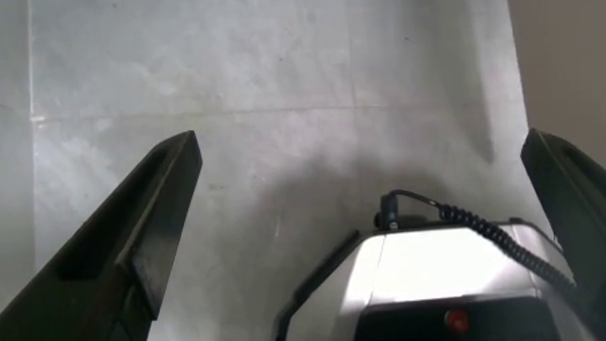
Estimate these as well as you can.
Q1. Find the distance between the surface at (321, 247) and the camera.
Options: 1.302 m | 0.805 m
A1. 0.805 m

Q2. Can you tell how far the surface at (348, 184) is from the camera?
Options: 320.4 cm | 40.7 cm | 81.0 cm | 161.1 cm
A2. 81.0 cm

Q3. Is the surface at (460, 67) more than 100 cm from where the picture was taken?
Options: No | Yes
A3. No

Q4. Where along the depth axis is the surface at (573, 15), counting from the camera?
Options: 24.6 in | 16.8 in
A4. 24.6 in

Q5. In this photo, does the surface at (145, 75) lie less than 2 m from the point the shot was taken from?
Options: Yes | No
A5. Yes

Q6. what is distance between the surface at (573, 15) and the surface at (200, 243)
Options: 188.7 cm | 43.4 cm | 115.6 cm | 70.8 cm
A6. 70.8 cm

